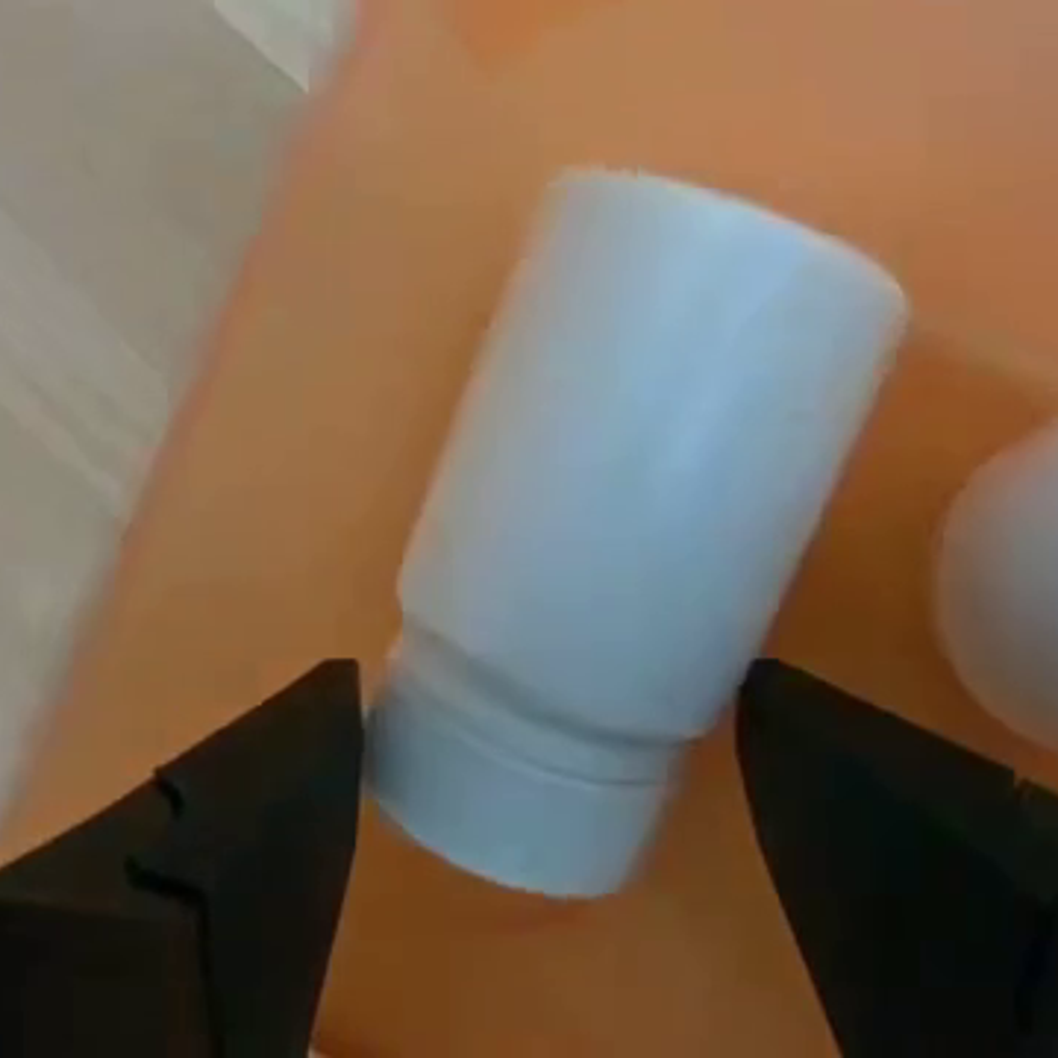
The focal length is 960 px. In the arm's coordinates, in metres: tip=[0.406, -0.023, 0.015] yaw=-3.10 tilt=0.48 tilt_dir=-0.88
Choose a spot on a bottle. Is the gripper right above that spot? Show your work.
Bottle: pixel (695, 333)
Going straight down, the gripper lands at: (545, 695)
Gap right in the image ≈ 0.018 m
Gap up in the image ≈ 0.036 m
Image right, in the arm's axes = (cos(yaw), sin(yaw)) = (cos(-3.10), sin(-3.10)) = (-0.999, -0.042)
Image up, in the arm's axes = (-sin(yaw), cos(yaw)) = (0.042, -0.999)
Move = gap right × image right + gap up × image up = 0.018 × (-0.999, -0.042) + 0.036 × (0.042, -0.999) = (-0.016, -0.037) m
New position = tip + move = (0.406, -0.023) + (-0.016, -0.037) = (0.390, -0.060) m
Distance to move = √((-0.016)² + (-0.037)²) = 0.040 m
Lined up (within 0.02 m)? 0.040 ≥ 0.02, so no
